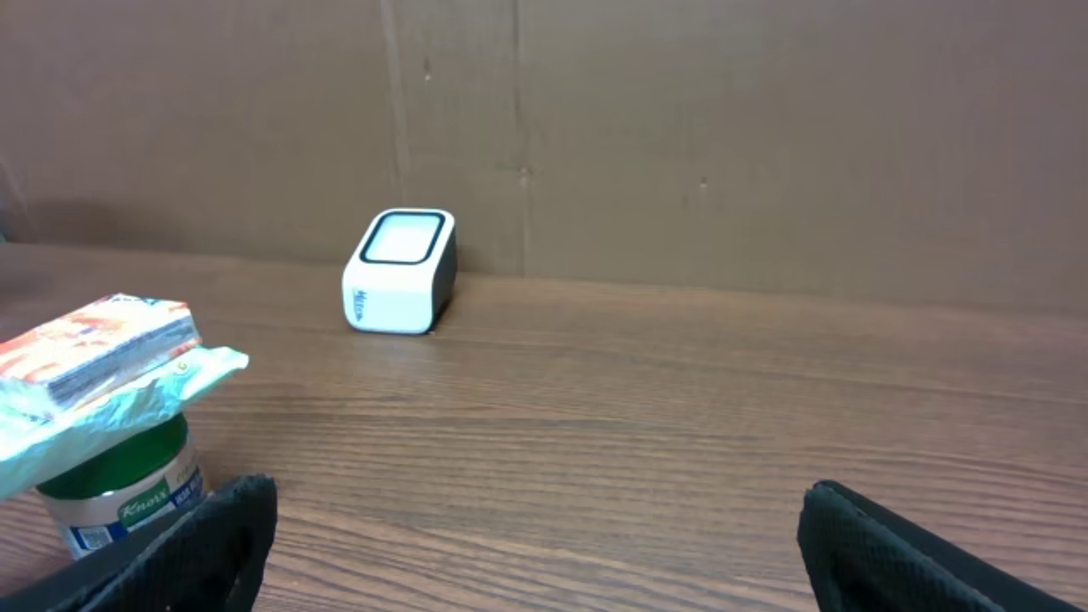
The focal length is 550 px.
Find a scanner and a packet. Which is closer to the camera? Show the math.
Scanner: at (403, 269), depth ≈ 51.5 cm
Packet: at (102, 359), depth ≈ 25.5 cm
Compare the depths: 25.5 < 51.5
Closer: packet
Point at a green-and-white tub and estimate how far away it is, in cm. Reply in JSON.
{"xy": [118, 495], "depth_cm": 26.6}
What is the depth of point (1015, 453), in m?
0.36
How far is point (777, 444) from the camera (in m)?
0.38
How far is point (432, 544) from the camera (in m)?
0.31
